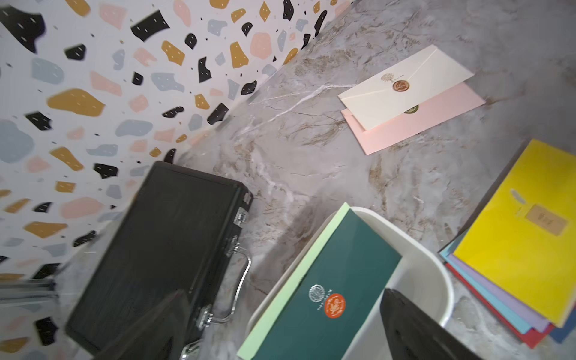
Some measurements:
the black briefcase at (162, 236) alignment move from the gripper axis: left 20 centimetres, down 13 centimetres
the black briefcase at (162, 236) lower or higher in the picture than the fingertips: higher
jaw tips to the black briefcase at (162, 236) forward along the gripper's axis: 20 centimetres
